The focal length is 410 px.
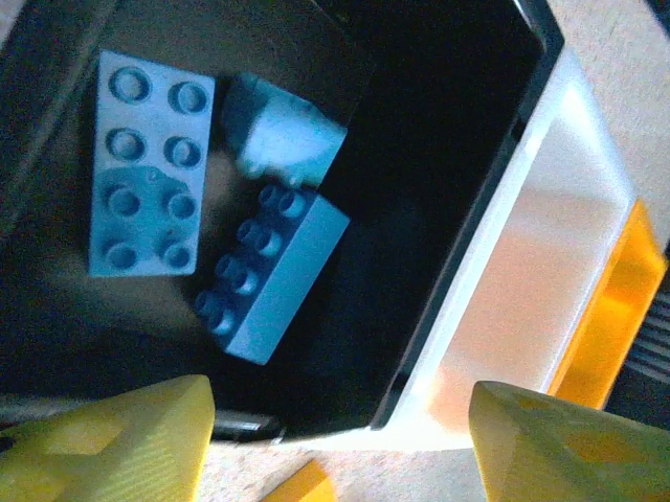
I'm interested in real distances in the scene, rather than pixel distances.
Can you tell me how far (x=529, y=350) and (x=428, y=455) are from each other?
15.6 centimetres

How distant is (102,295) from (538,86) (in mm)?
162

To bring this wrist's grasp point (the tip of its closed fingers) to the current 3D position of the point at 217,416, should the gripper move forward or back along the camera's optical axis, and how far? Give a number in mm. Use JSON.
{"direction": "forward", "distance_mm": 41}

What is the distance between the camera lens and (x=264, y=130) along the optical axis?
0.427 feet

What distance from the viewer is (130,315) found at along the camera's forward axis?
0.149 metres

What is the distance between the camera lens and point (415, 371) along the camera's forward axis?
13.2 cm

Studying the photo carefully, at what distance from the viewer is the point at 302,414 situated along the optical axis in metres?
0.148

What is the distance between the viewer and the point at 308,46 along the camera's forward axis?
0.523 ft

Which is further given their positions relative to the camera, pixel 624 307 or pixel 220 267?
pixel 624 307

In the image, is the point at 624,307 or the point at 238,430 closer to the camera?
the point at 238,430

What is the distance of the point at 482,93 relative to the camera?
0.453ft

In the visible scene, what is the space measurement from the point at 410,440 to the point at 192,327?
0.428 ft

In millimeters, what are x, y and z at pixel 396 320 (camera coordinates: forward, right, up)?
(133, 20, -23)

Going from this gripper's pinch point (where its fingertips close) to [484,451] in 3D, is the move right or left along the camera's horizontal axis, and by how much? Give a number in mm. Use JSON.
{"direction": "right", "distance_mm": 31}

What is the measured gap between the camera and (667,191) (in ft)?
1.624

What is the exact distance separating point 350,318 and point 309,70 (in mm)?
99

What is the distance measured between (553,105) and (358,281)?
0.090m

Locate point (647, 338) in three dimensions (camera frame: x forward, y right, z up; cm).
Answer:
(59.9, 46.4, -13.1)

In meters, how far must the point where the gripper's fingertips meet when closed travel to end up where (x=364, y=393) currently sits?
0.042

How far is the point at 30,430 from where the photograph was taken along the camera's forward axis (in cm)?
6.6

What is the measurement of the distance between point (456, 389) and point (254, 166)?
17.5 centimetres

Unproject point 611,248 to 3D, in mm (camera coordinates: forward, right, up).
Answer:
(209, 143, 1)

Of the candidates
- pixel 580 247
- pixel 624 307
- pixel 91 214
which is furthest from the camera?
pixel 624 307

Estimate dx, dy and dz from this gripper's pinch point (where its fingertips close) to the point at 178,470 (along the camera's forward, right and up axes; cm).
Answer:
(-1.6, -3.1, -0.8)

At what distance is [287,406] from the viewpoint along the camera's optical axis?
15.3 cm

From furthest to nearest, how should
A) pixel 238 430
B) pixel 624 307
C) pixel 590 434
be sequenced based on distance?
pixel 624 307 > pixel 238 430 > pixel 590 434

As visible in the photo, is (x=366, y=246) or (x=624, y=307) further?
(x=624, y=307)
